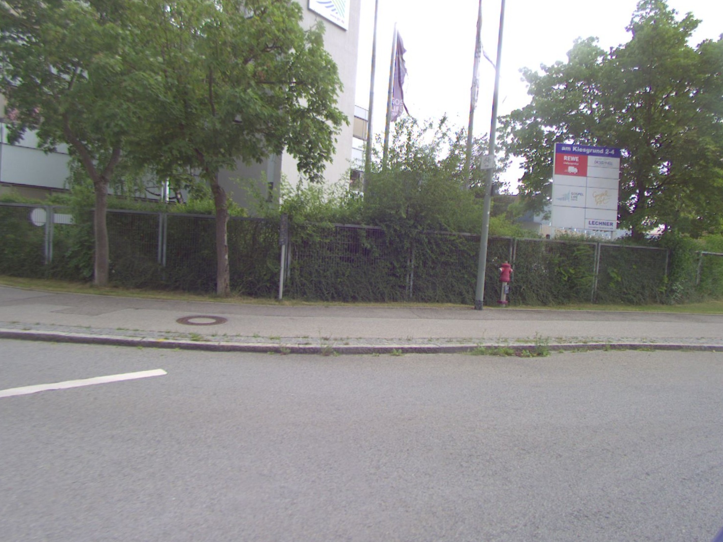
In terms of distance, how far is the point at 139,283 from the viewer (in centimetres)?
1103

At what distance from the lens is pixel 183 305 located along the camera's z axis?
29.0 ft

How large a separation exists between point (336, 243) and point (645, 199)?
34.9 ft

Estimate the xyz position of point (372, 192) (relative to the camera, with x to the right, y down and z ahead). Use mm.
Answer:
(251, -1794, 11644)

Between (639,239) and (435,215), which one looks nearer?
(435,215)

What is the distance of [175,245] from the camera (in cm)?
1098

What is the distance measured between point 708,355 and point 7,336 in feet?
33.7

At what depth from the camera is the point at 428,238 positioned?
11.6m

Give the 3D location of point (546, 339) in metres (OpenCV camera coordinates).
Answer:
(2.95, 1.06, 7.79)

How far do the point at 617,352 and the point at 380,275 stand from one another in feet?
17.1

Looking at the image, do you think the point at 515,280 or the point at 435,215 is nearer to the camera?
the point at 435,215

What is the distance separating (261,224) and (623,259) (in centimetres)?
1036

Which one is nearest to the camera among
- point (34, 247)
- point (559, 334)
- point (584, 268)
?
point (559, 334)

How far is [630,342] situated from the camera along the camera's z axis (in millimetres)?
8288

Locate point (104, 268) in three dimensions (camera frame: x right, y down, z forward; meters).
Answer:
(-5.52, -0.06, 10.49)

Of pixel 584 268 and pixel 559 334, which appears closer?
pixel 559 334

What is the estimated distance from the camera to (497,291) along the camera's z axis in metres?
12.5

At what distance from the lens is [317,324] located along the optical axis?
25.9 ft

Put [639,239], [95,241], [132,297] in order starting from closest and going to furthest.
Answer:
[132,297]
[95,241]
[639,239]

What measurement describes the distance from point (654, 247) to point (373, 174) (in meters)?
8.99

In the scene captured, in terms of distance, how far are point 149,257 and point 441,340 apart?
7.39m

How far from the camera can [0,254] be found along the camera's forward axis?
1183cm

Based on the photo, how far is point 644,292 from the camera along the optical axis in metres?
14.4
